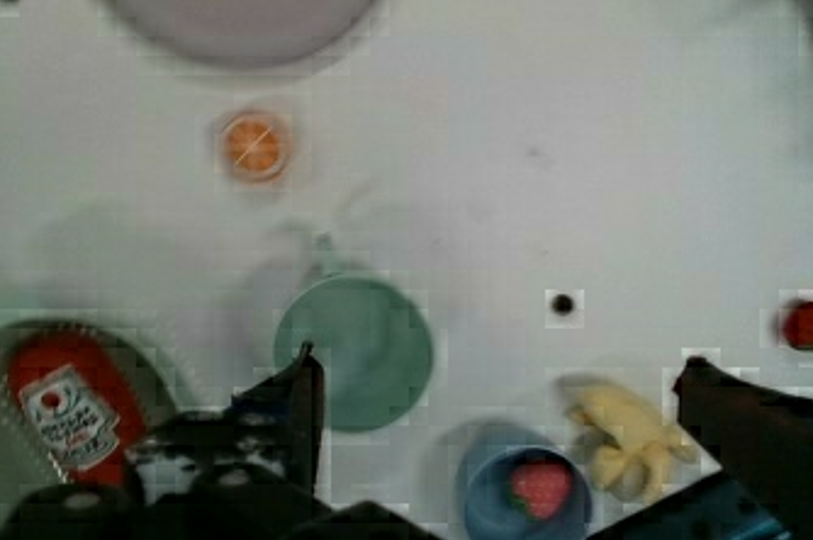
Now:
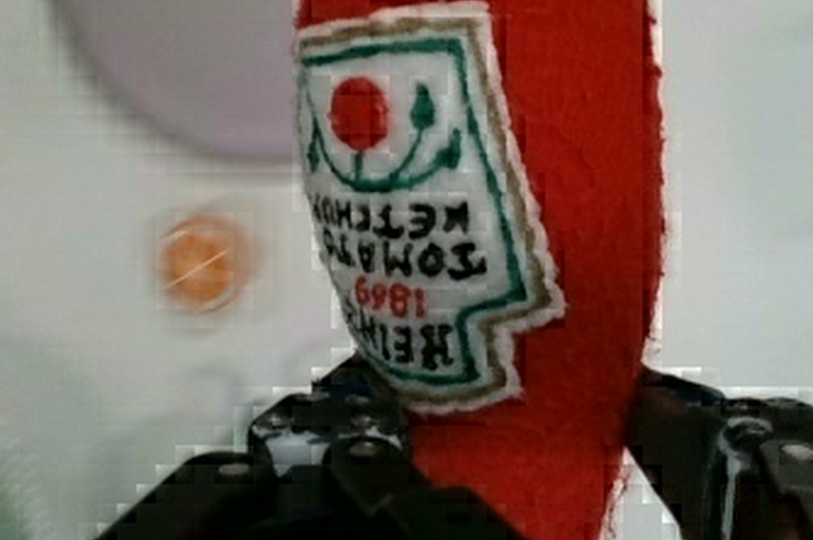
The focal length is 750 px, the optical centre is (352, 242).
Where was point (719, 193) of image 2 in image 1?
[615, 292]
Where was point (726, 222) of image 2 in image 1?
[625, 313]
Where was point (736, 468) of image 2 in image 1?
on the gripper
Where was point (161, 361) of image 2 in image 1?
hidden
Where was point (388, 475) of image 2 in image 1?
on the gripper
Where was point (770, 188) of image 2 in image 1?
[651, 281]
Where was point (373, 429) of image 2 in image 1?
on the gripper
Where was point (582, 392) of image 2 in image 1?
out of view
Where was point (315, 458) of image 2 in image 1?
on the gripper
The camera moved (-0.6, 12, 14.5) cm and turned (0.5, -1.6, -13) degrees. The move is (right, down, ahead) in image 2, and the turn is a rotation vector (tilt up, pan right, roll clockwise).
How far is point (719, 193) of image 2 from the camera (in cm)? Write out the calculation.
Match in image 1: (615, 292)
Lens distortion: small
Corrected for the turn = (615, 292) rotated by (-0.5, 1.6, 13) degrees = (620, 360)
Parallax in y = 360 - 193 = 167 px
Pixels from centre = 360 - 242 = 118 px
Depth = (focal length * move down - pixels from centre * move ahead) / parallax = (750 * 12 - 118 * 14.5) / 167 = (9000 - 1711) / 167 = 7289 / 167 = 43.6 cm
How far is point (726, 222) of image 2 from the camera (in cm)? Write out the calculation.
Match in image 1: (625, 313)
Lens distortion: small
Corrected for the turn = (625, 313) rotated by (-0.5, 1.6, 13) degrees = (625, 383)
Parallax in y = 383 - 222 = 161 px
Pixels from centre = 383 - 242 = 141 px
Depth = (focal length * move down - pixels from centre * move ahead) / parallax = (750 * 12 - 141 * 14.5) / 161 = (9000 - 2044.5) / 161 = 6955.5 / 161 = 43.2 cm
